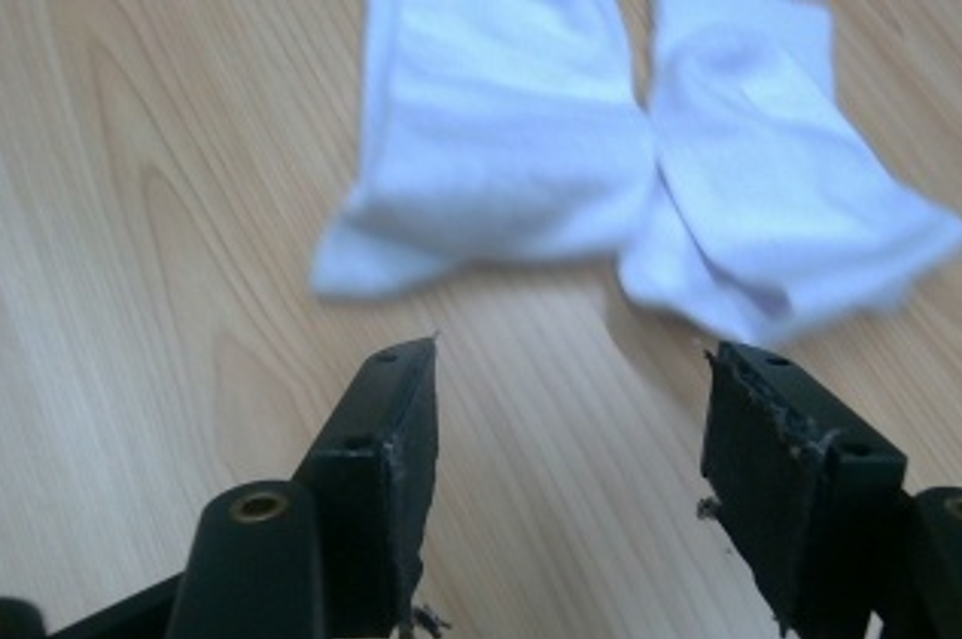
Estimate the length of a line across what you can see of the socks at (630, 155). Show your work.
Actual size ≈ 17.7 cm
Edge pixels: (365, 126), (906, 186)
Size in the image = √((906 − 365)² + (186 − 126)²) = 544 px
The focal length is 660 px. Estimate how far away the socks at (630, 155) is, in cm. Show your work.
Distance from the camera = focal length × actual size ÷ size in the image = 660 × 17.7 ÷ 544 = 21.5 cm
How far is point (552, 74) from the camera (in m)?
0.22
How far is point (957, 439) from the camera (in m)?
0.21
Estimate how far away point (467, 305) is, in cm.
19.6
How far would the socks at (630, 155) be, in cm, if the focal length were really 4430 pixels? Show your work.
Distance from the camera = focal length × actual size ÷ size in the image = 4430 × 17.7 ÷ 544 = 144.1 cm
